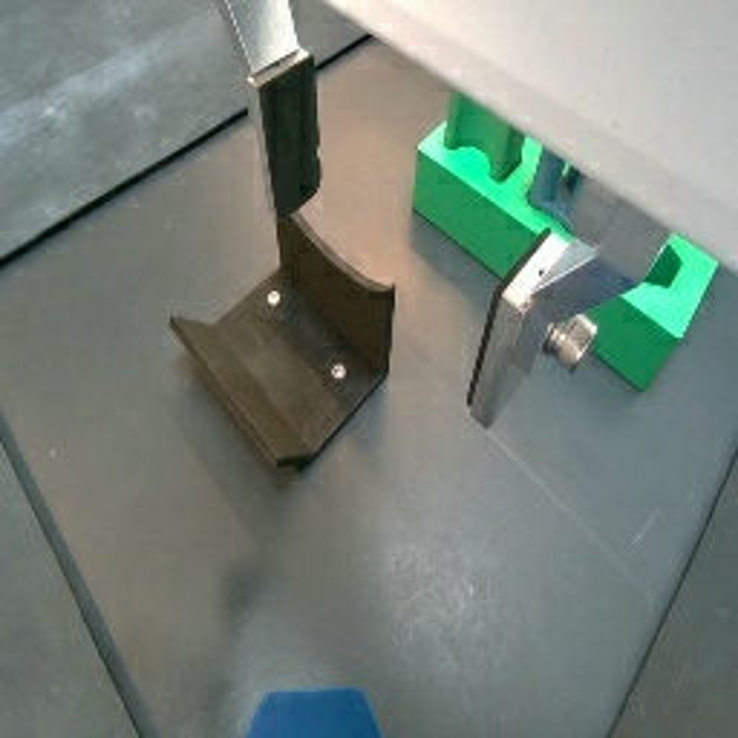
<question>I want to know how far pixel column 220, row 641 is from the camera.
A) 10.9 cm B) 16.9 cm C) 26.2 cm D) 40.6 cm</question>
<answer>C) 26.2 cm</answer>
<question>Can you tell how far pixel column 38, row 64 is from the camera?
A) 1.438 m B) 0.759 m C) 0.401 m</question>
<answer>C) 0.401 m</answer>
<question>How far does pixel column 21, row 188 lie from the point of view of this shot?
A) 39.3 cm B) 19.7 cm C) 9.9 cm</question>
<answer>A) 39.3 cm</answer>
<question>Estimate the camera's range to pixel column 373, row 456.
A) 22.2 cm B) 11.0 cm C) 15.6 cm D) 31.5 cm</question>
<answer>D) 31.5 cm</answer>
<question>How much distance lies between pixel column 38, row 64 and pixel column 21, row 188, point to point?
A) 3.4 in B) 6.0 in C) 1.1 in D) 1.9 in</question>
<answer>A) 3.4 in</answer>
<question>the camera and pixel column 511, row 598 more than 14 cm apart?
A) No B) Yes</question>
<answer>B) Yes</answer>
